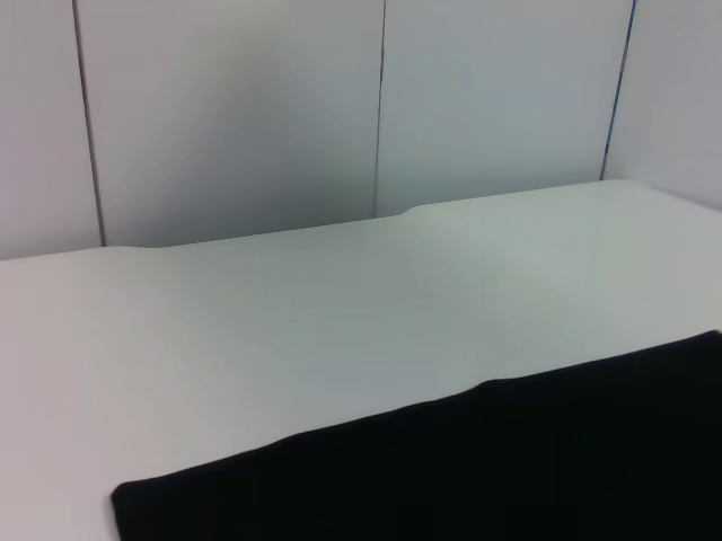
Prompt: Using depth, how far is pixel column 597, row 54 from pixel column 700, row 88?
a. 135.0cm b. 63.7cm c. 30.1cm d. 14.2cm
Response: d

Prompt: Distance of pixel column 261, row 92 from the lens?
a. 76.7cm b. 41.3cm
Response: a

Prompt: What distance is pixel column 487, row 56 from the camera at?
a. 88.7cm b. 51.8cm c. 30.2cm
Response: a

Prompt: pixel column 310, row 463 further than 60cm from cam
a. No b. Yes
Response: a

